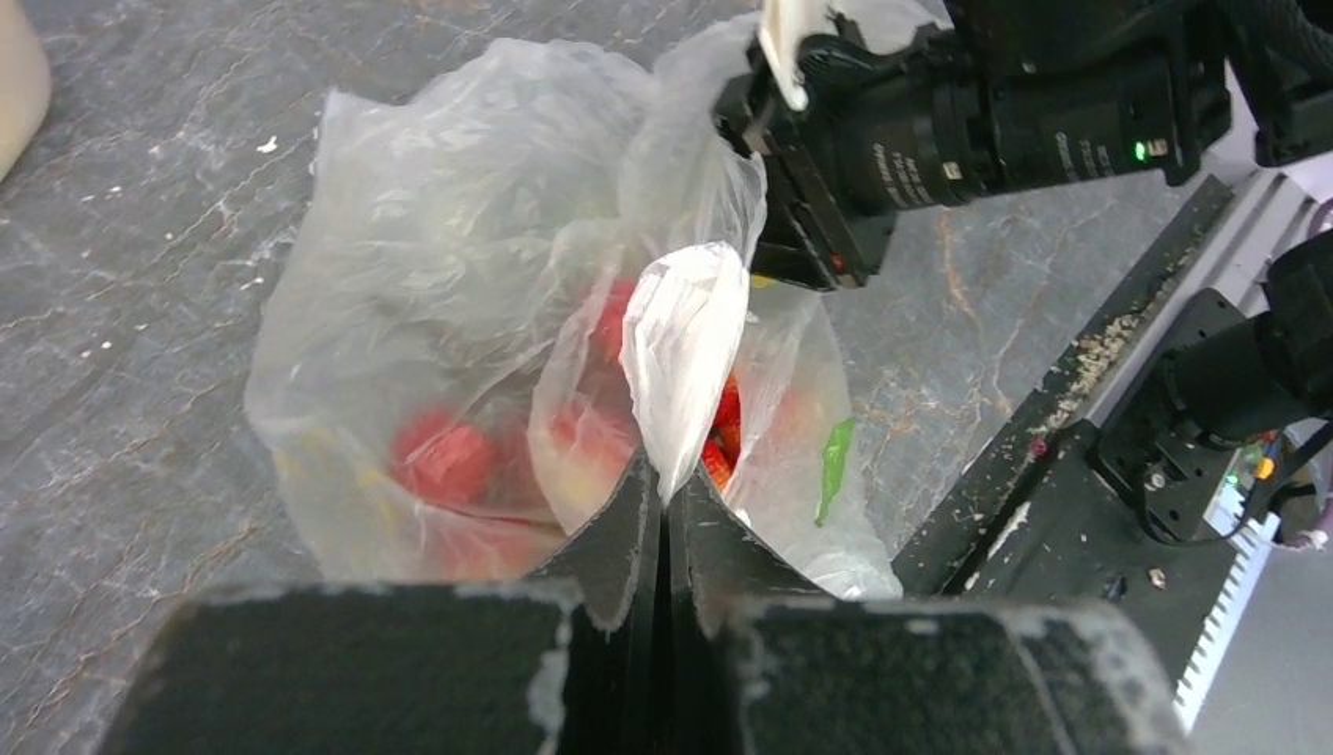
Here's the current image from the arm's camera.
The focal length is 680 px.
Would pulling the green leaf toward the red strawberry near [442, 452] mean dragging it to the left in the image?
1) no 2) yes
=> 2
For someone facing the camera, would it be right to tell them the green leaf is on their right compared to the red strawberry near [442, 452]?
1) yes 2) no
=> 2
